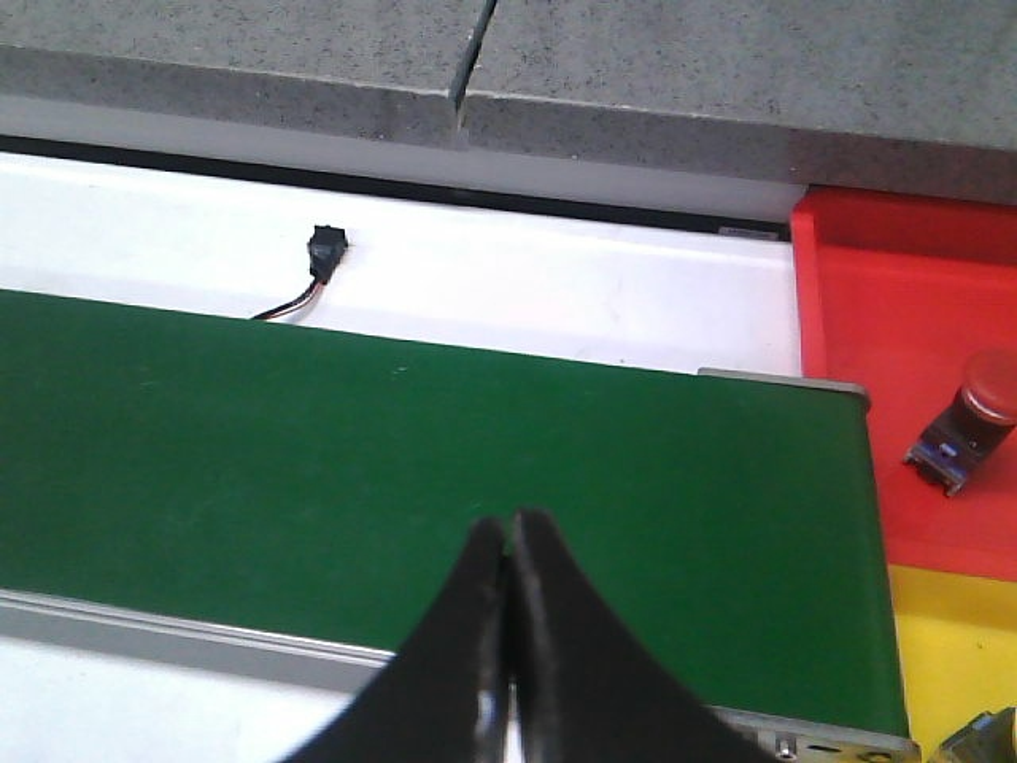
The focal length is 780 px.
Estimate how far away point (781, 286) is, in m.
0.497
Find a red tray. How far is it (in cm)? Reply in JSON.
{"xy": [906, 278], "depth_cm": 50.0}
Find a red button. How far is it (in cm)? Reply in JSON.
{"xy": [990, 372], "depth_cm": 36.0}
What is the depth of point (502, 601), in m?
0.090
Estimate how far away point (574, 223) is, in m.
0.533
